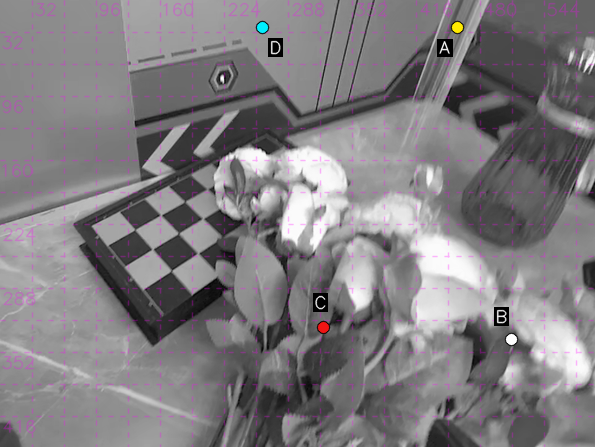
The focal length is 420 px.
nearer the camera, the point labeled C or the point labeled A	the point labeled C
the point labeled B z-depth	34.3 cm
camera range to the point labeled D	55.9 cm
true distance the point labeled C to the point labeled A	66.3 cm
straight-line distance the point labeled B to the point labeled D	44.5 cm
